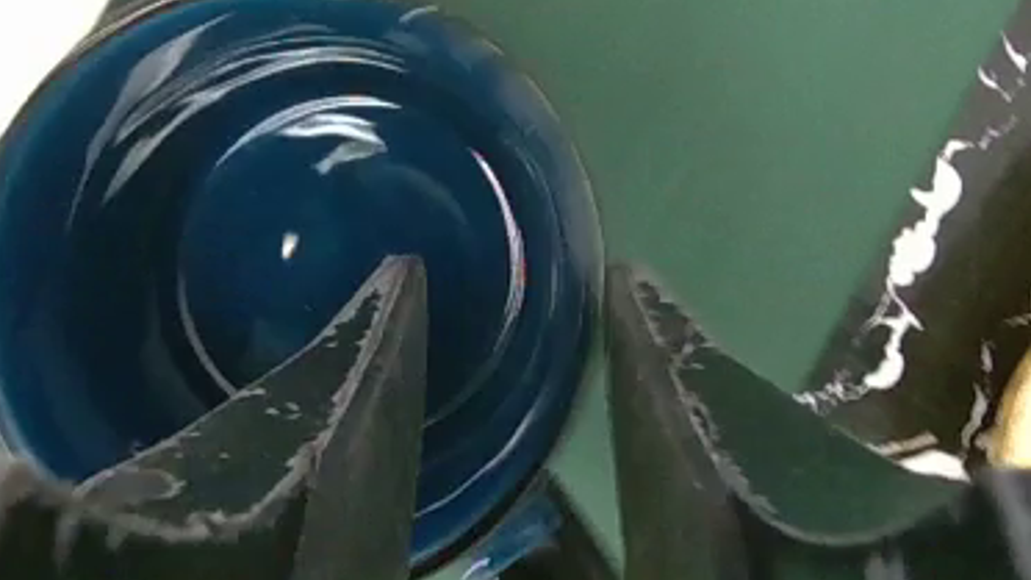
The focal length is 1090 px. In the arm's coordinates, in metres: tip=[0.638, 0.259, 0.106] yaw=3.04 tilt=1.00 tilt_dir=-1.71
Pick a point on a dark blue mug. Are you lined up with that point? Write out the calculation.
Dark blue mug: at (259, 137)
Going straight down, the gripper lands at: (512, 278)
Gap right in the image ≈ -0.036 m
Gap up in the image ≈ 0.020 m
Image right, in the arm's axes = (cos(yaw), sin(yaw)) = (cos(3.04), sin(3.04)) = (-0.995, 0.101)
Image up, in the arm's axes = (-sin(yaw), cos(yaw)) = (-0.101, -0.995)
Move = gap right * image right + gap up * image up = -0.036 * (-0.995, 0.101) + 0.020 * (-0.101, -0.995) = (0.034, -0.024) m
Goal = tip + move = (0.638, 0.259) + (0.034, -0.024) = (0.672, 0.235) m
Length of the move = sqrt(0.034^2 + (-0.024)^2) = 0.042 m
Lined up (within 0.02 m)? 0.042 >= 0.02, so no
